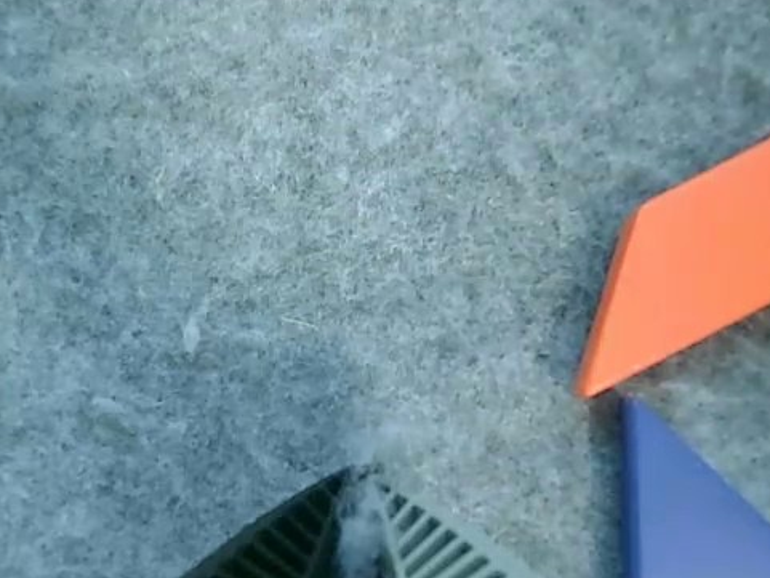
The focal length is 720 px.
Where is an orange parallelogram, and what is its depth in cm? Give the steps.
Position in the image: (756, 228)
Edge pixels: (698, 174), (766, 305)
Size in pixels = √((766 - 698)² + (305 - 174)²) = 148 px
Physical size ≈ 2.4 cm
Distance from the camera = focal length × physical size / size in pixels = 720 × 2.4 / 148 = 11.7 cm
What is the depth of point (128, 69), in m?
0.14
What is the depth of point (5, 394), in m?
0.14
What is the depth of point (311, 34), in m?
0.14
